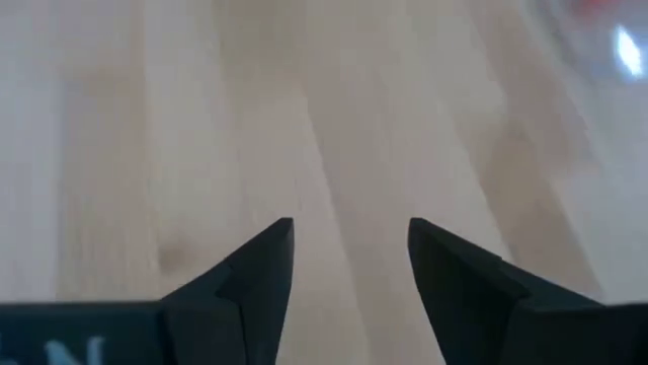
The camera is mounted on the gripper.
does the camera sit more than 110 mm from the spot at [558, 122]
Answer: Yes
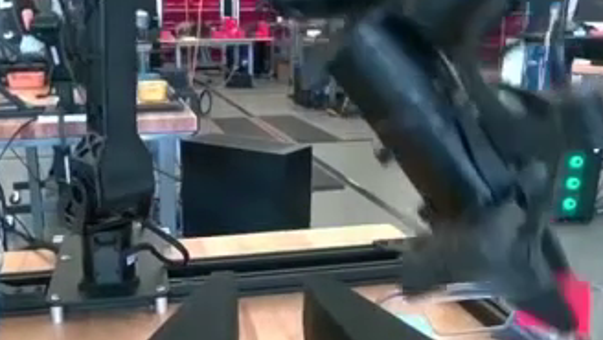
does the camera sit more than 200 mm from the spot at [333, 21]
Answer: Yes
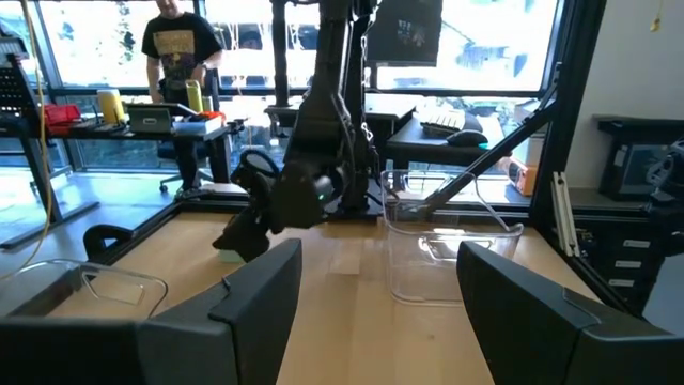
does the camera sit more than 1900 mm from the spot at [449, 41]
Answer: Yes
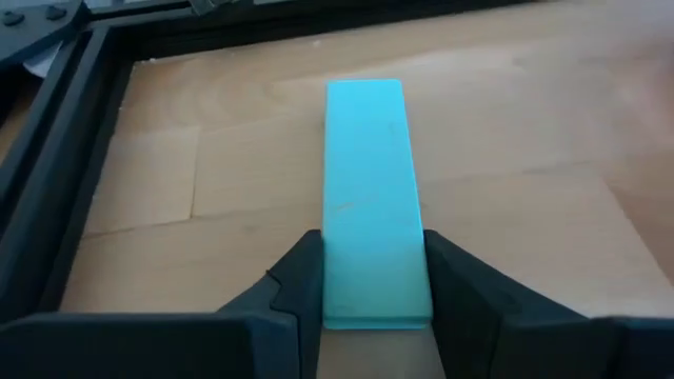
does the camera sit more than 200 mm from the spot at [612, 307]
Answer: No
